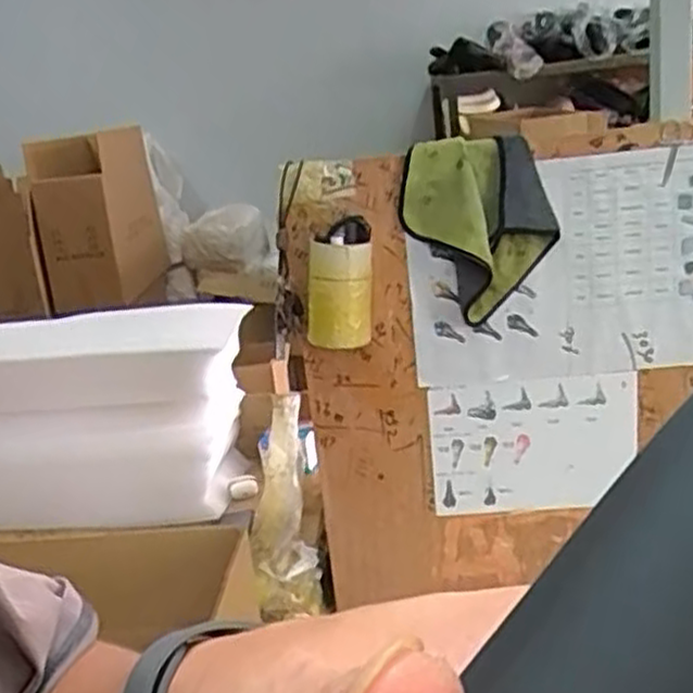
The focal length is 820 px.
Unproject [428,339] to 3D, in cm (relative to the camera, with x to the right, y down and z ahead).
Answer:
(11.0, -1.0, 109.8)

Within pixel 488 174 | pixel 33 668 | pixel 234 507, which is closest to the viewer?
pixel 33 668

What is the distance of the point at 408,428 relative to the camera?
1140mm

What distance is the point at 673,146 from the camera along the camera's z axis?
3.283ft

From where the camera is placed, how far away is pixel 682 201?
1022mm

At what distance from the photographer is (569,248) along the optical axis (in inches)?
41.19

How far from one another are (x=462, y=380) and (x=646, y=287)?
10.47 inches

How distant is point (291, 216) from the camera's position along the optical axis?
3.426ft

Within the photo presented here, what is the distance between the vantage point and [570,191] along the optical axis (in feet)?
3.32

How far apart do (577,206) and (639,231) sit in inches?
3.45

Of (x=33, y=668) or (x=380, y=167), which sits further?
(x=380, y=167)

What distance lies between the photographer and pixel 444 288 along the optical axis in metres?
1.06

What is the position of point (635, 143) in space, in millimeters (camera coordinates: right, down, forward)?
(352, -246, 994)

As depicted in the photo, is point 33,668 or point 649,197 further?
point 649,197

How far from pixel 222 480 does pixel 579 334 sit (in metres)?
0.71

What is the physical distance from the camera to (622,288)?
1.06 meters

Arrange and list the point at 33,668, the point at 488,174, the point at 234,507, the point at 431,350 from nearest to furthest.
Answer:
1. the point at 33,668
2. the point at 488,174
3. the point at 431,350
4. the point at 234,507

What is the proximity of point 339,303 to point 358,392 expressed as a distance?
0.16m

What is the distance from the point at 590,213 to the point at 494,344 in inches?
8.17

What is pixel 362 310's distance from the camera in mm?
1027

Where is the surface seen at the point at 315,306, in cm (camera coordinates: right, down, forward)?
(-3.9, -5.0, 103.5)

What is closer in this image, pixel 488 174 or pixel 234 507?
pixel 488 174

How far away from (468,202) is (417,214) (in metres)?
0.08
